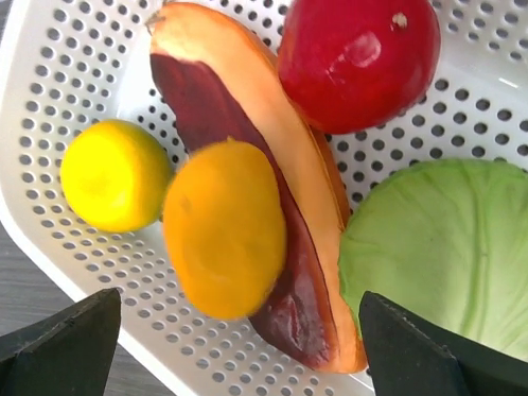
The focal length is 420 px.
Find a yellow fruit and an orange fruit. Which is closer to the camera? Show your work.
Yellow fruit: pixel (115, 174), depth ≈ 25.4 cm
Orange fruit: pixel (222, 225), depth ≈ 20.1 cm
Depths: 20.1 < 25.4
Answer: orange fruit
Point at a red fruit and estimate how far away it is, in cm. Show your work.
Position in the image: (355, 51)
Endpoints: (278, 66), (436, 66)
Span in the image = 436 − 278 = 158 px
Actual span ≈ 7.2 cm
Depth = focal length × actual span ÷ span in the image = 420 × 7.2 ÷ 158 = 19.1 cm
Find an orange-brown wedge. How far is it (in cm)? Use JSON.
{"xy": [260, 136], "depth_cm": 24.0}
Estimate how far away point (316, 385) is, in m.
0.247
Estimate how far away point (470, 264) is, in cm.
15.2
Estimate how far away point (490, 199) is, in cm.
15.5
